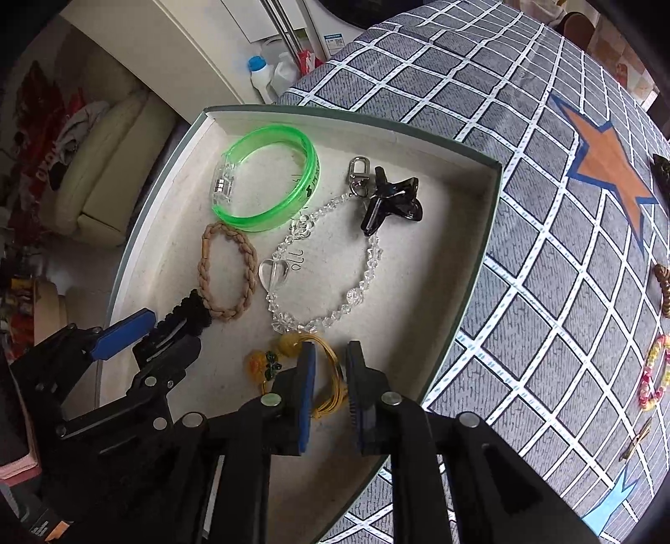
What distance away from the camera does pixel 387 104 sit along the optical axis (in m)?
0.154

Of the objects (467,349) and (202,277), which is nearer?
(467,349)

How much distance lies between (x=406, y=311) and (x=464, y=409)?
0.211 feet

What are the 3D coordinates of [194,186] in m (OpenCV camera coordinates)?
(-0.109, -0.082, 0.181)

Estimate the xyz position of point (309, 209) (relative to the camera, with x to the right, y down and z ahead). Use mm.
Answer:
(-11, -45, 147)

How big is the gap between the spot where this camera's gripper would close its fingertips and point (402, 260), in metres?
0.062

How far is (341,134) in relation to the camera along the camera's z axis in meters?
0.135

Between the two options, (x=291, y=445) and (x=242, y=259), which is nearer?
(x=291, y=445)

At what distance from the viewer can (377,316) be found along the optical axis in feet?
0.423

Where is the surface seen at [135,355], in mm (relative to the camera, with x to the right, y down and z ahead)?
(-146, 53, 151)

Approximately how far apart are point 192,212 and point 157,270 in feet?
0.185

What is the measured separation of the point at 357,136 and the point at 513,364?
0.512ft

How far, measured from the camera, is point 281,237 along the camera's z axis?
0.148m

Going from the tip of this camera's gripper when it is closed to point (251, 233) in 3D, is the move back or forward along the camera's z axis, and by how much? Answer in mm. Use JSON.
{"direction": "forward", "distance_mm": 24}

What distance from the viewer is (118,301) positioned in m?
0.155

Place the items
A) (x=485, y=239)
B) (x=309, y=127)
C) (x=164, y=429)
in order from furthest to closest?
(x=309, y=127), (x=485, y=239), (x=164, y=429)

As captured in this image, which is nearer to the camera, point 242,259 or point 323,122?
point 323,122

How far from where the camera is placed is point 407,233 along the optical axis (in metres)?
0.131

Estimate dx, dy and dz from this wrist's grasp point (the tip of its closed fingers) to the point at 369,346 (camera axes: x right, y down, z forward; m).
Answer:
(0.020, -0.006, -0.001)

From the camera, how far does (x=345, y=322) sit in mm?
132

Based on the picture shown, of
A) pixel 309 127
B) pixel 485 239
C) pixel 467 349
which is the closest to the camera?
pixel 485 239

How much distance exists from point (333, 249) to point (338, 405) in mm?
84

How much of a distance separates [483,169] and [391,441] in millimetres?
125

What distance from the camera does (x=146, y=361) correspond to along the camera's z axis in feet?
0.497

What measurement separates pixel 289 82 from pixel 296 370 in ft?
3.123

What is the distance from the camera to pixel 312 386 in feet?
0.329

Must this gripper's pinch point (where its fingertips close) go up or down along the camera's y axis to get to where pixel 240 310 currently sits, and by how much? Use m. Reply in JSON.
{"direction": "up", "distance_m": 0.022}
